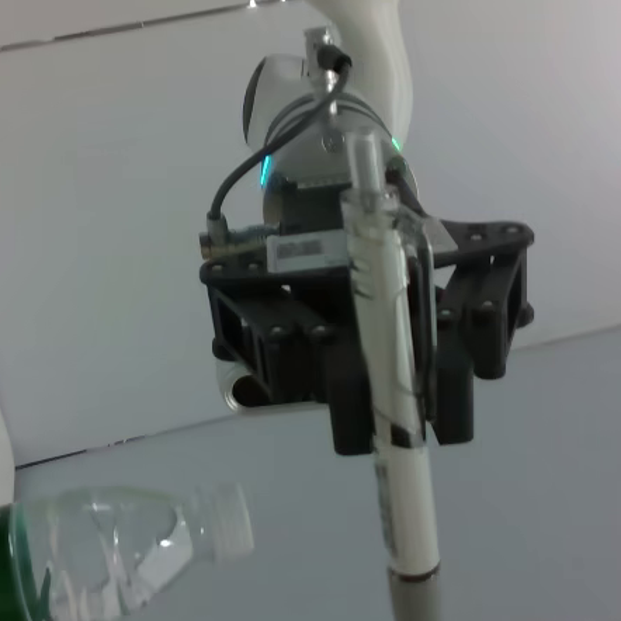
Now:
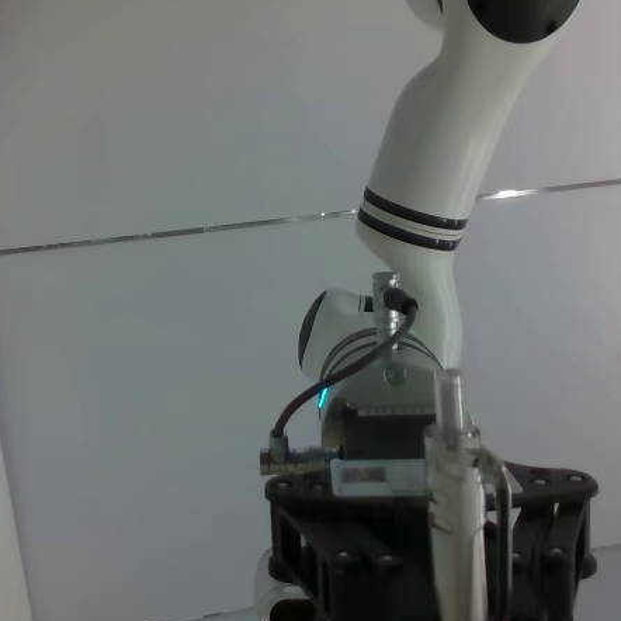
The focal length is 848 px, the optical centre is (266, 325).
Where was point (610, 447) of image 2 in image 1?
[574, 234]
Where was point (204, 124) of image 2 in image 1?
out of view
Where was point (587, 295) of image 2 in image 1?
[552, 76]
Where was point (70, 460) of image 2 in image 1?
[30, 281]
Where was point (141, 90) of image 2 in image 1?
out of view
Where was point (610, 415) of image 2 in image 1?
[575, 201]
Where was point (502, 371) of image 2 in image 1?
[465, 163]
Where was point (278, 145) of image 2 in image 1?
out of view
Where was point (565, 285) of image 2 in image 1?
[529, 66]
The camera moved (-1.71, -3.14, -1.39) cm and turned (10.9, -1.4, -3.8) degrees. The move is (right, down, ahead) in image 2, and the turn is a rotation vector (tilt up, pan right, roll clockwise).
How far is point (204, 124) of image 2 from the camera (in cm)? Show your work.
In image 1: out of view, so can't triangulate
Depth ≈ 75.8 cm
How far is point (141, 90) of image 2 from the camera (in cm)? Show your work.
In image 1: out of view, so can't triangulate
Depth ≈ 74.0 cm
